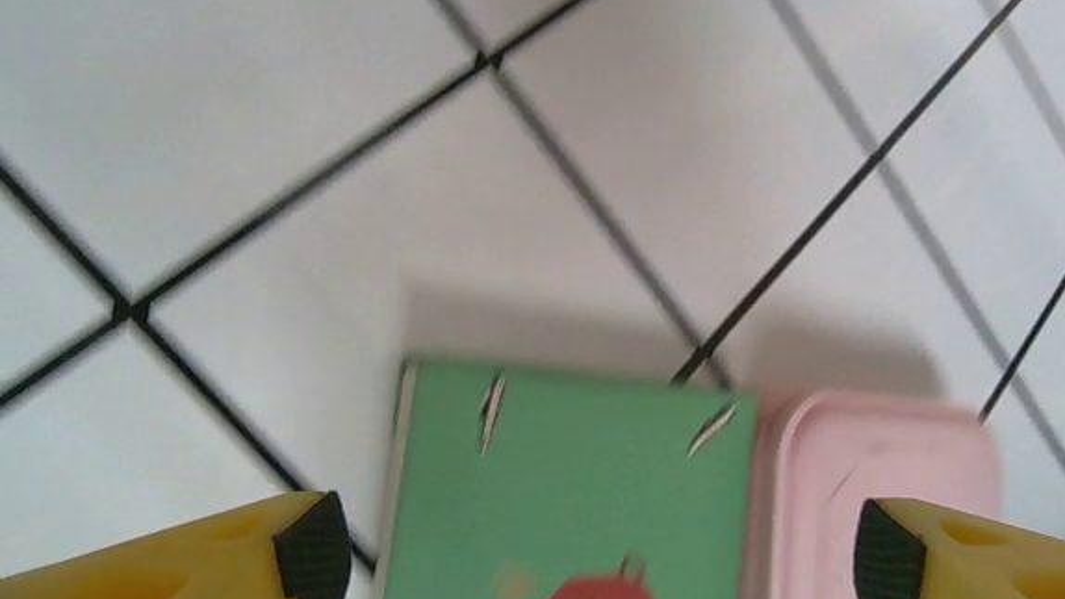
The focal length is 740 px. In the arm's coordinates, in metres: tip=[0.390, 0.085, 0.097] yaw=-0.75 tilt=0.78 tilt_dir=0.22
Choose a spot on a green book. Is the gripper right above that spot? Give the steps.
Green book: at (557, 540)
Spot straight below the gripper: (433, 472)
Error right in the image ~ 0.029 m
Error up in the image ~ -0.017 m
Image right, in the arm's axes = (cos(yaw), sin(yaw)) = (cos(-0.75), sin(-0.75)) = (0.732, -0.682)
Image up, in the arm's axes = (-sin(yaw), cos(yaw)) = (0.682, 0.732)
Move = error right * image right + error up * image up = 0.029 * (0.732, -0.682) + (-0.017) * (0.682, 0.732) = (0.010, -0.032) m
Goal = tip + move = (0.390, 0.085) + (0.010, -0.032) = (0.400, 0.053) m
Distance to move = sqrt(0.010**2 + (-0.032)**2) = 0.034 m
Lined up (within 0.02 m)? 0.034 >= 0.02, so no
